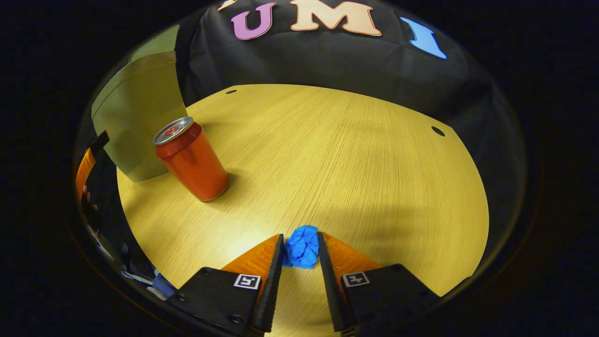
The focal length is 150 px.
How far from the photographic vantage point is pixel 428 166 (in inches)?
8.98

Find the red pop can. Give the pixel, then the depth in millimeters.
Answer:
(192, 161), 130 millimeters

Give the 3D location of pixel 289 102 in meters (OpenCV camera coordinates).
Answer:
(-0.023, -0.282, 0.411)

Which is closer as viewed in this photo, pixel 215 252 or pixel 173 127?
pixel 173 127

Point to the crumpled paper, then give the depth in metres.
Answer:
(302, 247), 0.127 metres

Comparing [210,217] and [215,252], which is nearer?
[215,252]

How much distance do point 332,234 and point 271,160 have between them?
0.156m

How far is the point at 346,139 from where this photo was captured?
0.901ft

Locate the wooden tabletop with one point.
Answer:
[355, 155]

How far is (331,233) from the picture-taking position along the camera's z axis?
0.162 metres

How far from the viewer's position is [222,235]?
6.31 inches

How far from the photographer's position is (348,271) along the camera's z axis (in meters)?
0.077

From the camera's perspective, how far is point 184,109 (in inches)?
9.43

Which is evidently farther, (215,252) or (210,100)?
(210,100)

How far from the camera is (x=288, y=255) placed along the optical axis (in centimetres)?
12.6

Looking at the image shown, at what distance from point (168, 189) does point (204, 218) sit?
0.125 m

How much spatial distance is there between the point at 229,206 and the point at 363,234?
17.3 cm

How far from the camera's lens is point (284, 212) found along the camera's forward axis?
0.595ft

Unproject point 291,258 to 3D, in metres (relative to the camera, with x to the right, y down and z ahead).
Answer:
(-0.005, 0.077, 0.125)

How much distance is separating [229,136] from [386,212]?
1.080 feet
